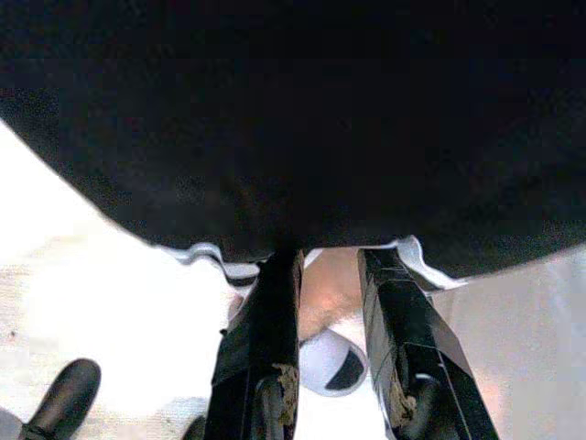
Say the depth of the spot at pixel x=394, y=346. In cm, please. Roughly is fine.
6 centimeters

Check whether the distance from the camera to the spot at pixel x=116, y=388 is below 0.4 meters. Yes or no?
no

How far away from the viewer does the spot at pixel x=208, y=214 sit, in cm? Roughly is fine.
9 centimeters

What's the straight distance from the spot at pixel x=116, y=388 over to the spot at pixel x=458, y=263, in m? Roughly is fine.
0.64 meters

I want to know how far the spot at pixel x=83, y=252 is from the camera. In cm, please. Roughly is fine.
64 centimeters

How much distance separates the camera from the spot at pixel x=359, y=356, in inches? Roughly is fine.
23 inches

